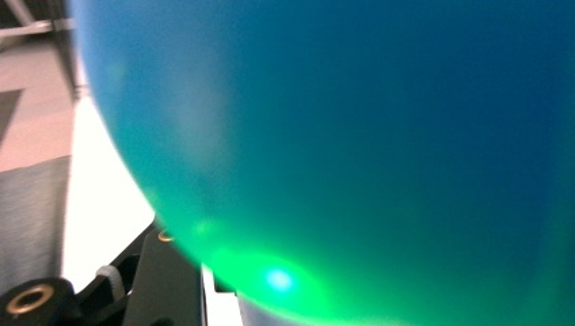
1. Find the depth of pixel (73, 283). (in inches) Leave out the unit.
8.8
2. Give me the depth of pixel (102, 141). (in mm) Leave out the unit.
320
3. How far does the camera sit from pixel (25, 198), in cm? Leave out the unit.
34.4
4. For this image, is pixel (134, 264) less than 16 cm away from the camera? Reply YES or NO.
YES.
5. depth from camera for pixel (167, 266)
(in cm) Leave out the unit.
7.1
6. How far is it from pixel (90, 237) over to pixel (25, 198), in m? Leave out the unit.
0.172
